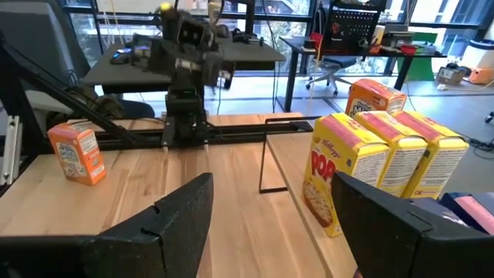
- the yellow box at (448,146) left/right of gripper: right
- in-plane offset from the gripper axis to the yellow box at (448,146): right: 18.7 cm and down: 3.9 cm
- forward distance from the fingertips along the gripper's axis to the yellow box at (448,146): 13.6 cm
